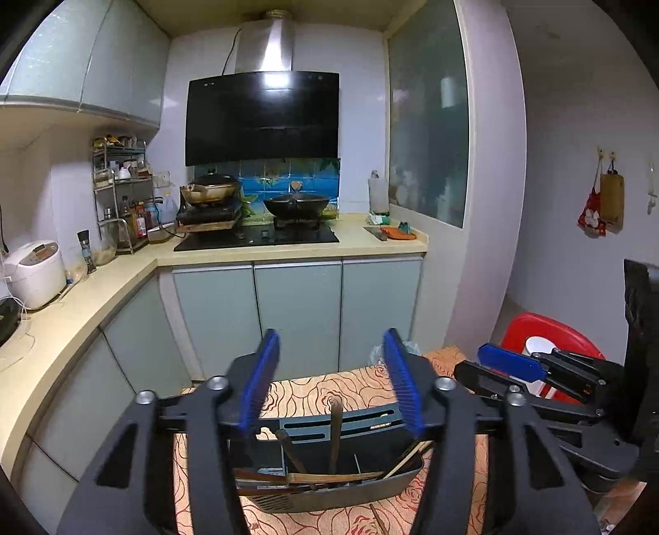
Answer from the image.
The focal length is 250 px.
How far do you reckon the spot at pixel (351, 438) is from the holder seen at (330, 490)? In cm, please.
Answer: 6.9
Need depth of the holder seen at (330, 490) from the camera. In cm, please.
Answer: 19.6
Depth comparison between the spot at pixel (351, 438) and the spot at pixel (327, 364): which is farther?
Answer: spot at pixel (327, 364)
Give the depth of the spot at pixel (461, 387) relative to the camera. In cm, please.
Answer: 7.2
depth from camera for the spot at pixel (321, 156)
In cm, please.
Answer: 128.0
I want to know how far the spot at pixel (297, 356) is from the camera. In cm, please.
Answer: 120.1
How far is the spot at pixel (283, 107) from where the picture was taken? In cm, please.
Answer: 112.9
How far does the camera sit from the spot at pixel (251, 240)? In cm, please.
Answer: 107.5
